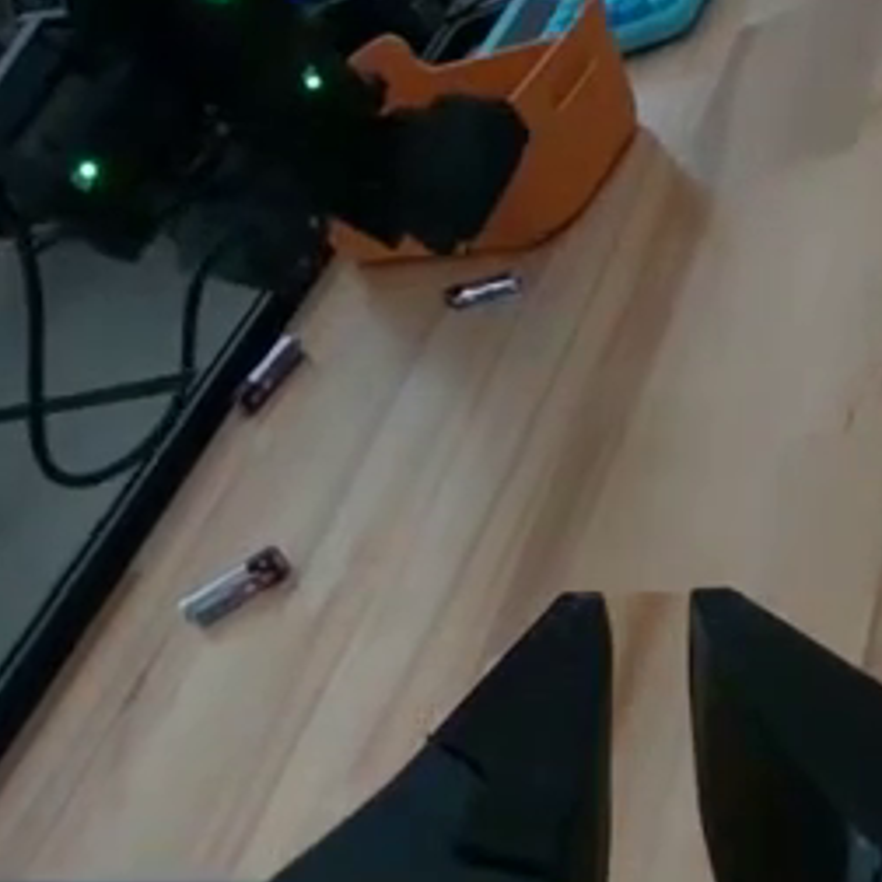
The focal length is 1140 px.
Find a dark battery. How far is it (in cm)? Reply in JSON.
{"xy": [285, 355], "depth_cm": 62.8}
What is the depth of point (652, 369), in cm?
46.6
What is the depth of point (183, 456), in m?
0.607
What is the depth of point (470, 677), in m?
0.397
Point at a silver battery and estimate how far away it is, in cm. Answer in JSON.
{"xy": [260, 572], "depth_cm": 49.3}
